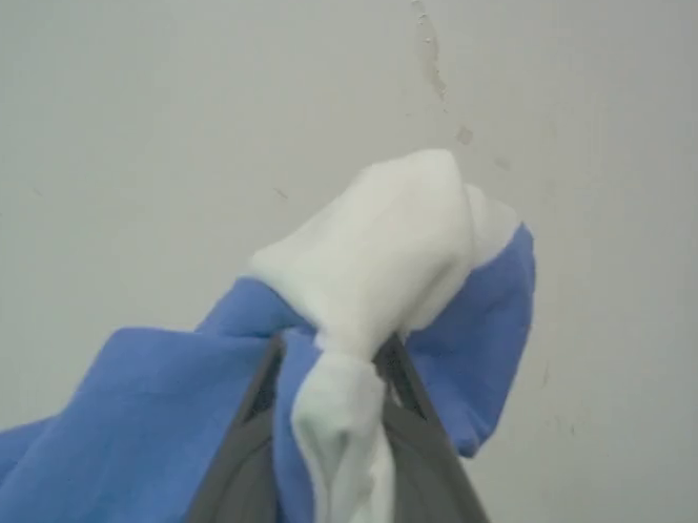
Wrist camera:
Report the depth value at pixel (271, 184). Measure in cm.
44.1 cm
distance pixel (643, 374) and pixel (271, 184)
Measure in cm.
41.8 cm
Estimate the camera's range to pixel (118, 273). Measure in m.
0.423 m
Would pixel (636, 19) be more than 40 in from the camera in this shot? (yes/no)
No
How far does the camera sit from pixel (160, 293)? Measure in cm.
43.0 cm
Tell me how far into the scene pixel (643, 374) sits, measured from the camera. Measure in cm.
52.4 cm
